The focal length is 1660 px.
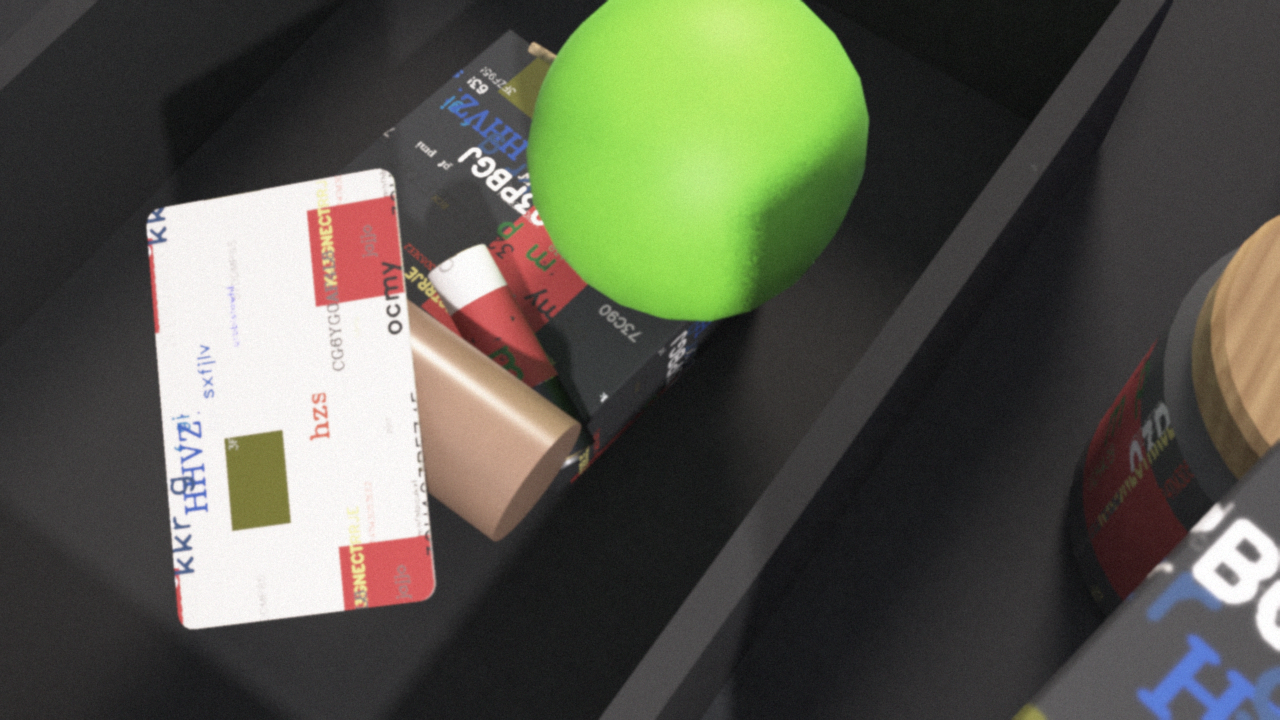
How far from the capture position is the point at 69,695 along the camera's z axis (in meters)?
0.371

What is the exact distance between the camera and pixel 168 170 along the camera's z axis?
1.406 feet

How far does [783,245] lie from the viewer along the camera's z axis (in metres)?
0.337

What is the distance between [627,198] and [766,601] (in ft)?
0.304

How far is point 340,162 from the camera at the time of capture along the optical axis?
43.5cm

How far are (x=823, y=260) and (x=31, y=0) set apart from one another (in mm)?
230

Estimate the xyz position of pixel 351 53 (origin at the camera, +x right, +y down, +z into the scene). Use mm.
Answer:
(-78, -83, 450)

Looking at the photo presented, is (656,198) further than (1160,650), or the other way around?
(656,198)

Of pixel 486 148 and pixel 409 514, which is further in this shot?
pixel 486 148

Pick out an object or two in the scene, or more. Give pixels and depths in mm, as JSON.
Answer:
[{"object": "battery", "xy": [501, 329], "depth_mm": 356}]

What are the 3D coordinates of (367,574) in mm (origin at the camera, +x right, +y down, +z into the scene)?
(-53, 42, 323)

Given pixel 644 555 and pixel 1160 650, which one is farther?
pixel 644 555

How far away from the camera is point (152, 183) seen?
1.396 ft

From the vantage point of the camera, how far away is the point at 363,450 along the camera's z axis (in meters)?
0.326

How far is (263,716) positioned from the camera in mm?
370

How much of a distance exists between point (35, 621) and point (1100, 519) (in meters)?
0.242

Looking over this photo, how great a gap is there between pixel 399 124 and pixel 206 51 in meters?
0.054

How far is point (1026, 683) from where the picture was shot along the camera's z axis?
1.251 feet
